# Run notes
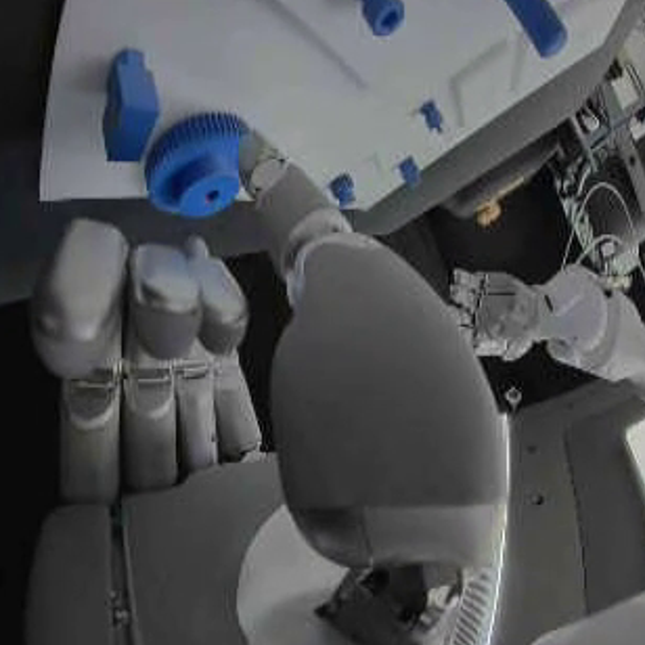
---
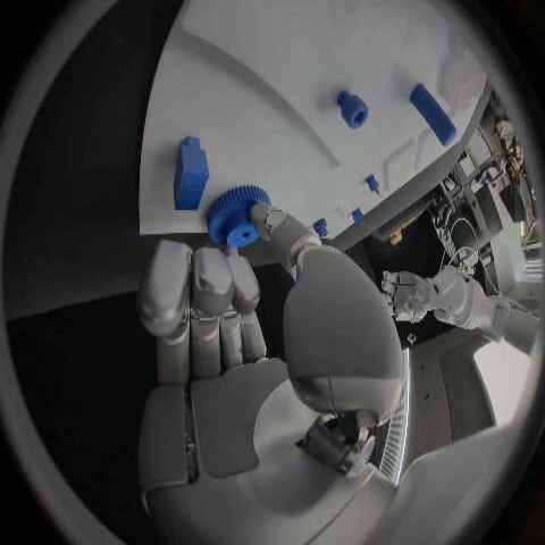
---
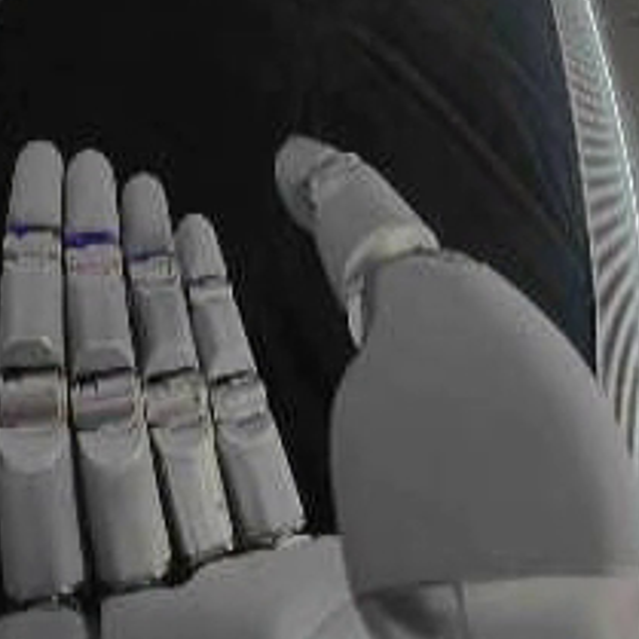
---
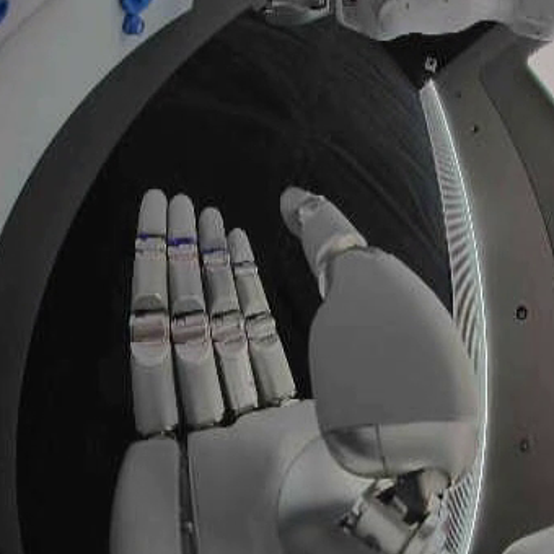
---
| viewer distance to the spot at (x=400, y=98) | 155.1 cm |
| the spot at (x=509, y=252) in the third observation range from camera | 107.9 cm |
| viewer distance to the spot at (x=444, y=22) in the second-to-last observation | 115.4 cm |
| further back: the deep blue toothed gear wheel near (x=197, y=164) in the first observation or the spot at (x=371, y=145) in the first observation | the spot at (x=371, y=145) in the first observation |
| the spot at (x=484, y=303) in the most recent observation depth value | 113.7 cm |
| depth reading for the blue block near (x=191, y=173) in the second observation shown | 5.5 cm |
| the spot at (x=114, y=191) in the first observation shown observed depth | 11.5 cm |
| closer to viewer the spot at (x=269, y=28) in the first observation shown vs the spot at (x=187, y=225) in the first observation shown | the spot at (x=269, y=28) in the first observation shown |
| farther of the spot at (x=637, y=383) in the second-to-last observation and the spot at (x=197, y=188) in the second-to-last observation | the spot at (x=637, y=383) in the second-to-last observation |
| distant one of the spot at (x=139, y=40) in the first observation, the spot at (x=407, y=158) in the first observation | the spot at (x=407, y=158) in the first observation |
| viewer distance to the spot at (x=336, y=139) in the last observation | 98.2 cm |
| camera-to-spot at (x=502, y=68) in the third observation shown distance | 129.7 cm |
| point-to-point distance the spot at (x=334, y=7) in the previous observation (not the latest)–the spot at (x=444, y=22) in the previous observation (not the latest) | 45.9 cm |
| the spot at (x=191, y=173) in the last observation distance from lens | 64.7 cm |
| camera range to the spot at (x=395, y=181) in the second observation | 19.3 cm |
